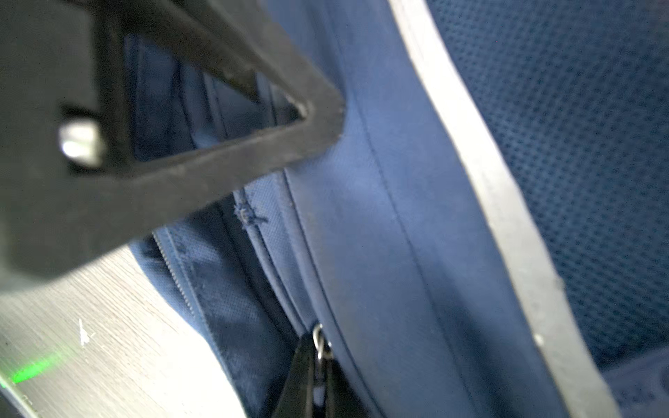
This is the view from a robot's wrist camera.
### Give the depth of the spot at (551, 53) relative to the camera. Use a full sentence.
Measured from the camera, the spot at (551, 53) is 5.4 centimeters away.

### Along the camera's optical axis, how much farther is the spot at (87, 365) than the spot at (302, 367)? Use a full sentence.
Compared with the spot at (302, 367), the spot at (87, 365) is farther from the lens by 13.5 centimeters.

### Measure how far the spot at (515, 20) and the spot at (87, 365) are from each other. Use a full sentence.
Taking depth into account, the spot at (515, 20) and the spot at (87, 365) are 33.8 centimeters apart.

